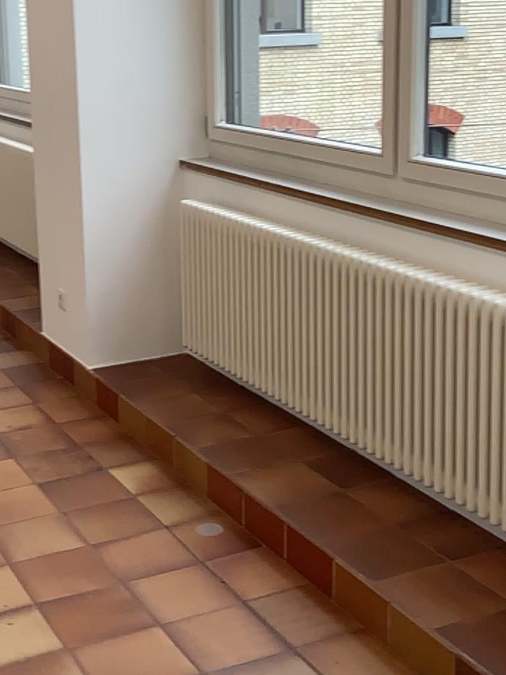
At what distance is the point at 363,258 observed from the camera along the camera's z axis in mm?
3455

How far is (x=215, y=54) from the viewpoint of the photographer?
15.1 feet

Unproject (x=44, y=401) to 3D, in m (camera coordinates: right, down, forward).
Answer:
(-0.82, 0.25, 4.62)

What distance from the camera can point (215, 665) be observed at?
9.43 feet

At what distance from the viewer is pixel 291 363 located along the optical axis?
4033mm

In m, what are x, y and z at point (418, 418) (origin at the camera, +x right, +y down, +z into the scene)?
(0.47, 0.23, 3.40)

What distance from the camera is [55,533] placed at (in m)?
3.54

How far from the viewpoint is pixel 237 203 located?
425cm

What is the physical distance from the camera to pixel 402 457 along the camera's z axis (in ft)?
11.6

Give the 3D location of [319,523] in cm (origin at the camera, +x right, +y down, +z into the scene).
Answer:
(18, 51, 336)

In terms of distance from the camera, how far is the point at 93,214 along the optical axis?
15.3 ft

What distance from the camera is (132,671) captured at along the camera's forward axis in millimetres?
2845
